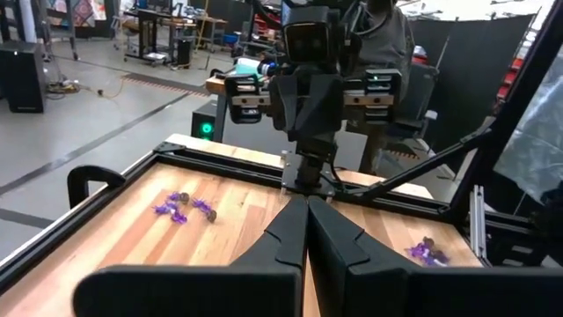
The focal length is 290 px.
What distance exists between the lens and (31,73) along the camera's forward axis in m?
2.657

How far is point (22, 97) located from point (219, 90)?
2.394m

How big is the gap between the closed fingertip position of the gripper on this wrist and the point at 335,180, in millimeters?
624

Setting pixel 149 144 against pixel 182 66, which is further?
pixel 182 66

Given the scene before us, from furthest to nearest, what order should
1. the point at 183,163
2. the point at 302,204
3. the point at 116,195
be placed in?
the point at 183,163
the point at 116,195
the point at 302,204

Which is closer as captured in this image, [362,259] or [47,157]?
[362,259]

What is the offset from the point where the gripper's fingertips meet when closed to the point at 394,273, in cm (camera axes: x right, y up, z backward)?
(0.6, 0.2, 6.8)

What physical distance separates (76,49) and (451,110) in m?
6.207

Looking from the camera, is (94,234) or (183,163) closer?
(94,234)

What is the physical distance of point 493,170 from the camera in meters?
0.615

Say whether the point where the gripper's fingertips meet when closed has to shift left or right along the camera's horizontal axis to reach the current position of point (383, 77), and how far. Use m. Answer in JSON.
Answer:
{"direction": "right", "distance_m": 0.087}

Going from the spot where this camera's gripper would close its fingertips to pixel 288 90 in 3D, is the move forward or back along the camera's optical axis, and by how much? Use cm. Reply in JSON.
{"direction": "forward", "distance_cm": 16.7}

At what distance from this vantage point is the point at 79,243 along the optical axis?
42.2cm

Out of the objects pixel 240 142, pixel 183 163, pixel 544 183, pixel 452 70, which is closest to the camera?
pixel 183 163

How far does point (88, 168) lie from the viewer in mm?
521

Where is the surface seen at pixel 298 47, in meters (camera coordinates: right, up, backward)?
(0.016, 0.118, -0.294)

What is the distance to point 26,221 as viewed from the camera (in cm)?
155.9

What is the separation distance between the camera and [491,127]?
0.580m

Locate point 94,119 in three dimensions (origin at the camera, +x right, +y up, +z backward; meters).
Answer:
(-1.937, 0.426, -2.897)

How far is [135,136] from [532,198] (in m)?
3.406

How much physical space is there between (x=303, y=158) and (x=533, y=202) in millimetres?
2427

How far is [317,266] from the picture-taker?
0.084 metres

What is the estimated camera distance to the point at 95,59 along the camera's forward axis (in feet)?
16.411

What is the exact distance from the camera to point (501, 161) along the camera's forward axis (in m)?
2.424

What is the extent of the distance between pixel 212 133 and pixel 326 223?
216.9 centimetres

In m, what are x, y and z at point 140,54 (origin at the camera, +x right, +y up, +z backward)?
(-2.649, 1.975, -5.236)

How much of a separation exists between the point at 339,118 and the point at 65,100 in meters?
3.905
